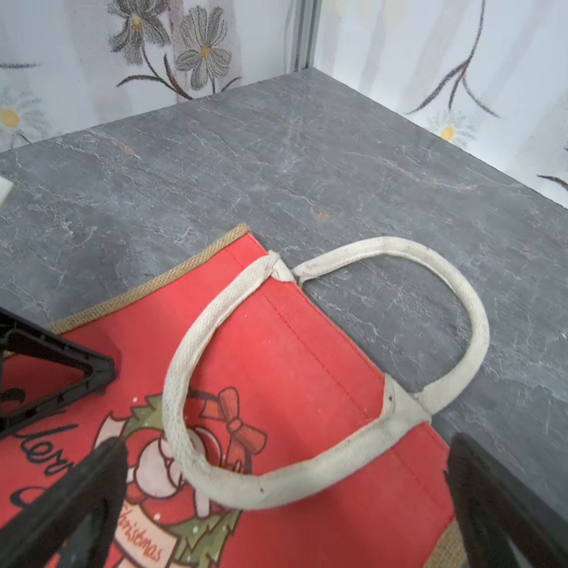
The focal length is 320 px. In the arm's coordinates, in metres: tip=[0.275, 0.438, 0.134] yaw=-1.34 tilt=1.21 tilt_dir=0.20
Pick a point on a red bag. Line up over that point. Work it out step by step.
Red bag: at (286, 385)
Spot straight below the gripper: (268, 519)
Offset right in the picture ≈ 0.009 m
Offset up in the picture ≈ 0.071 m
Picture right, in the arm's axes = (cos(yaw), sin(yaw)) = (cos(-1.34), sin(-1.34)) = (0.229, -0.973)
Picture up, in the arm's axes = (-sin(yaw), cos(yaw)) = (0.973, 0.229)
Move = offset right · picture right + offset up · picture up = 0.009 · (0.229, -0.973) + 0.071 · (0.973, 0.229) = (0.071, 0.008) m
Goal = tip + move = (0.275, 0.438) + (0.071, 0.008) = (0.346, 0.446) m
Length of the move = √(0.071² + 0.008²) = 0.071 m
Already lined up (within 0.02 m)? 0.071 ≥ 0.02, so no
